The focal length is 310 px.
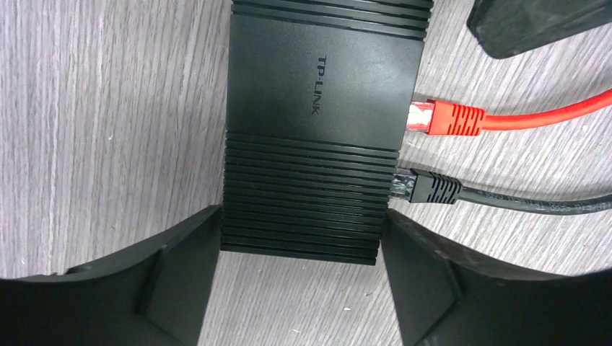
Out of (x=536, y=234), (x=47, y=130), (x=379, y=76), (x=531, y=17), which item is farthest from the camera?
(x=536, y=234)

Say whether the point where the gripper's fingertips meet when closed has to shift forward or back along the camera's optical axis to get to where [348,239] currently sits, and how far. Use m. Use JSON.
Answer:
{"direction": "back", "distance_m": 0.024}

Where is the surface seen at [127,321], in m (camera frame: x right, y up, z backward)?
(-0.040, -0.034, -0.070)

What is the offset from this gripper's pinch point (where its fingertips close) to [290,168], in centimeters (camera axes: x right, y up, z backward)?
(-0.3, 2.0, 3.3)

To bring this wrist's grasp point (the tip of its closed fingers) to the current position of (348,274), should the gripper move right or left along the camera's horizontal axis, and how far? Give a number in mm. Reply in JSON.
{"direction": "right", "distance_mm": 26}

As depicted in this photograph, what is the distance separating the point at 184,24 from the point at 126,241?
0.353 feet

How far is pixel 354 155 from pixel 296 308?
0.10 m

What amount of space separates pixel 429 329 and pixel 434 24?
112 mm

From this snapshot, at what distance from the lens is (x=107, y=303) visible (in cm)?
6.3

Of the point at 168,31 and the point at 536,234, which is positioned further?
the point at 536,234

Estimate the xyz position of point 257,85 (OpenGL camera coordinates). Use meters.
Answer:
(-0.017, 0.030, -0.107)

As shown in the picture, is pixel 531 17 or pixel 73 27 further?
pixel 73 27

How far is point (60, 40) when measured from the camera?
0.410ft

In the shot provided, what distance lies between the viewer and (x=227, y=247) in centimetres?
12.6

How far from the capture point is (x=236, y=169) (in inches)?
4.58

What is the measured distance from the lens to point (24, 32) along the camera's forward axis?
0.12 m

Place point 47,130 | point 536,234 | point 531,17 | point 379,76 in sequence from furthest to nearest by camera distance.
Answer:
point 536,234
point 47,130
point 379,76
point 531,17

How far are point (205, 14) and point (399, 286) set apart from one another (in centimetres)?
12.9

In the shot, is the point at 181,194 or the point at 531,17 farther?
the point at 181,194

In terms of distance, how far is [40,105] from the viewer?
0.13m

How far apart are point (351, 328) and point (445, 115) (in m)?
0.13

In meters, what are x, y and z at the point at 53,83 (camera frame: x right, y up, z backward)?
(-0.107, 0.038, -0.130)

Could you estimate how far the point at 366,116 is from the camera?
0.11 metres

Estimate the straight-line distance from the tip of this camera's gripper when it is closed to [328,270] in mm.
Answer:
39

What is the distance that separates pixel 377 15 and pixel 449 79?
0.167 feet

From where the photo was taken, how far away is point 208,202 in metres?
0.15

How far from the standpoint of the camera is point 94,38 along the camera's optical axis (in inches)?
4.92
